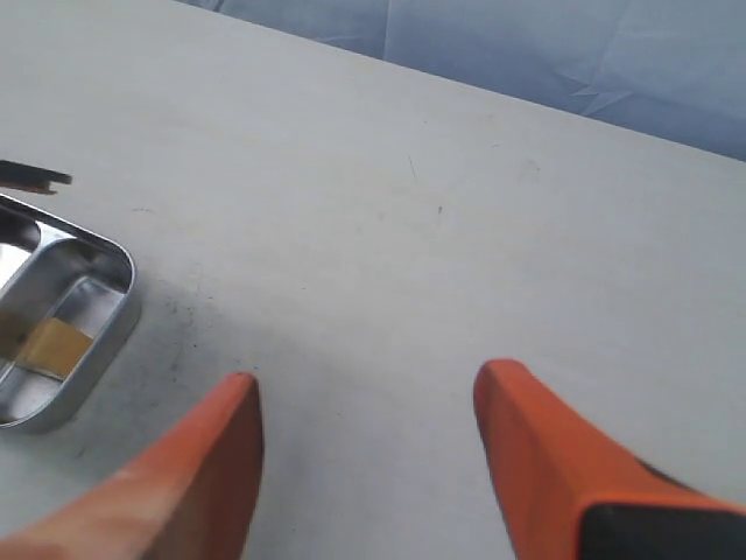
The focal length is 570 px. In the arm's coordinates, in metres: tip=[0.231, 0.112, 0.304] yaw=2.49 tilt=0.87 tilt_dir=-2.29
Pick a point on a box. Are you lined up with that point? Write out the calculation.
Box: pixel (111, 321)
Spot straight below the gripper: (319, 531)
Gap right in the image: about -0.153 m
Gap up in the image: about 0.125 m
Image right, in the arm's axes = (cos(yaw), sin(yaw)) = (cos(2.49), sin(2.49)) = (-0.795, 0.606)
Image up, in the arm's axes = (-sin(yaw), cos(yaw)) = (-0.606, -0.795)
Move = gap right * image right + gap up * image up = -0.153 * (-0.795, 0.606) + 0.125 * (-0.606, -0.795) = (0.046, -0.192) m
Target = tip + move = (0.231, 0.112) + (0.046, -0.192) = (0.277, -0.080) m
Distance to move = sqrt(0.046^2 + (-0.192)^2) = 0.197 m
Lined up (within 0.02 m)? 0.197 >= 0.02, so no
